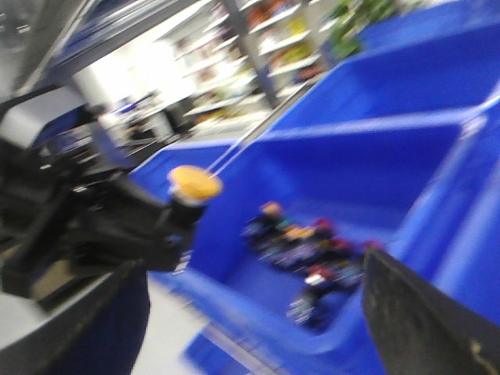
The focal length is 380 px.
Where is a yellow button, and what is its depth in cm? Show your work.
Location: (193, 181)
Edges: (171, 170), (218, 193)
Size in the image = sqrt((218 - 171)**2 + (193 - 170)**2) = 52 px
Physical size ~ 3.8 cm
Depth = focal length * physical size / size in the image = 380 * 3.8 / 52 = 27.8 cm
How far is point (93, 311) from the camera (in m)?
0.084
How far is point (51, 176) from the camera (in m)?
0.279
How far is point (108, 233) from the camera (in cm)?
26.0
